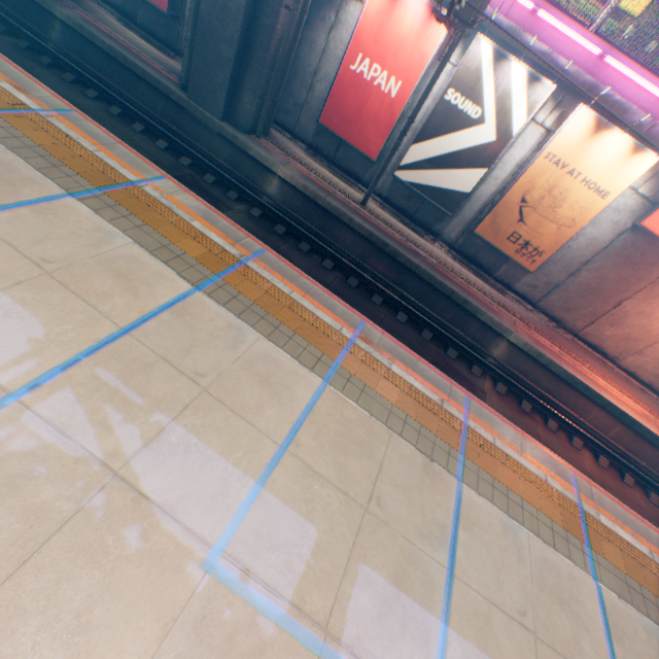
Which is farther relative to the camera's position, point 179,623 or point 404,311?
point 404,311

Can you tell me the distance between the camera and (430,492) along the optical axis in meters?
5.57

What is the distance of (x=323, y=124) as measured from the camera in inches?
485

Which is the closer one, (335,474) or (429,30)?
(335,474)

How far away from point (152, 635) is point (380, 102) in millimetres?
13841

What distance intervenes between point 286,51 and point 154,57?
6.27 metres

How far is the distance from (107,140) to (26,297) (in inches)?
214

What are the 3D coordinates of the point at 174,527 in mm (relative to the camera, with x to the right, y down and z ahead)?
(-1756, 2246, 3734)

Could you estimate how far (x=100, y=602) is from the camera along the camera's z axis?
3.12 metres

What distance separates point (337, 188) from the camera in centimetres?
1255

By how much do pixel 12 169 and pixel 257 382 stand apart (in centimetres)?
603

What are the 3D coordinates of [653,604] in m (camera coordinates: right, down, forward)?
(6.10, 5.19, 6.21)

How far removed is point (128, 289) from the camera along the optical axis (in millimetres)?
5492

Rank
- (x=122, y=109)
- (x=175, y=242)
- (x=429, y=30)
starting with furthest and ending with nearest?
(x=122, y=109), (x=429, y=30), (x=175, y=242)

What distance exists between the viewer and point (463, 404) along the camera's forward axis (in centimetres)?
759

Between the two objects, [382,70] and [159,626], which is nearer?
[159,626]

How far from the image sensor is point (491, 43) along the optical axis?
9469 millimetres

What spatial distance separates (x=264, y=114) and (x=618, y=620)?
15781mm

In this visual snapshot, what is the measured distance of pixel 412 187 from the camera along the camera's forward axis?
1223 centimetres

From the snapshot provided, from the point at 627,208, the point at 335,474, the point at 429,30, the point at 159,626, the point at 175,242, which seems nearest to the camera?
the point at 159,626

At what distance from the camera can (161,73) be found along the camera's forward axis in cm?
1221

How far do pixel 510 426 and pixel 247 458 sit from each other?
6336 millimetres

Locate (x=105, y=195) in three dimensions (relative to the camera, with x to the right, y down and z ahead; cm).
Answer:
(-458, -275, 674)
